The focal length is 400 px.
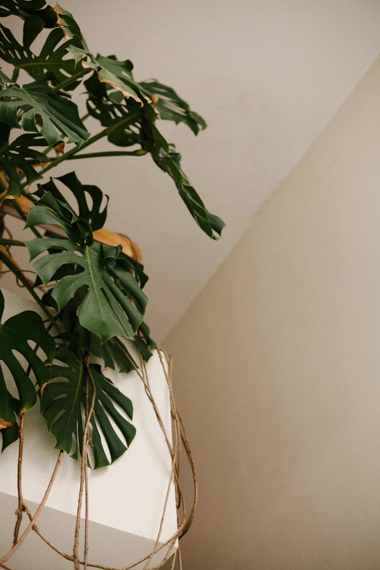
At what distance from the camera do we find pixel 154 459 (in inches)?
35.3

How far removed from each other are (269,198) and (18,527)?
1760mm

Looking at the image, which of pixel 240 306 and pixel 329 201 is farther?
pixel 240 306

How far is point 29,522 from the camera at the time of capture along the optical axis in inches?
26.3

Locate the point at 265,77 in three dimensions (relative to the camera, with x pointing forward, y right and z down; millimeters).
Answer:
(1665, 314, -857)

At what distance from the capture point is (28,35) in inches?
36.4

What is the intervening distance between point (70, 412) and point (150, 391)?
0.23 m

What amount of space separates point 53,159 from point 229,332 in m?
1.18

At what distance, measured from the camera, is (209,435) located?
1785mm

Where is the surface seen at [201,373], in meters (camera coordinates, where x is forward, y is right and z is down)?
(2.01, 0.06, 0.44)

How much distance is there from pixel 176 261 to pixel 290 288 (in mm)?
776

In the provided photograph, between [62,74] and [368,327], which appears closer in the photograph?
[62,74]

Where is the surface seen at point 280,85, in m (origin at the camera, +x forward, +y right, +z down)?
(1.69, 0.38, -0.84)

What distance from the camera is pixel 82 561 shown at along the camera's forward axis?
64 centimetres

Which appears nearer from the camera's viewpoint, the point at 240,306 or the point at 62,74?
the point at 62,74

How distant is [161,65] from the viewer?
1617 mm

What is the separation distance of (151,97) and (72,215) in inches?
12.4

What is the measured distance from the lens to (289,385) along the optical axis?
4.90 ft

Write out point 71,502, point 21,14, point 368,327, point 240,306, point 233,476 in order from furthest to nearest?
point 240,306, point 233,476, point 368,327, point 21,14, point 71,502

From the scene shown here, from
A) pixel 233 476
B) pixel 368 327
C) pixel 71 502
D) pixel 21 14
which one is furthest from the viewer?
pixel 233 476

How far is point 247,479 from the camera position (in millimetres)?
1509

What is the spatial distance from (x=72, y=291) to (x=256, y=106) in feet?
4.66

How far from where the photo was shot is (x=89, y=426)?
0.76 metres
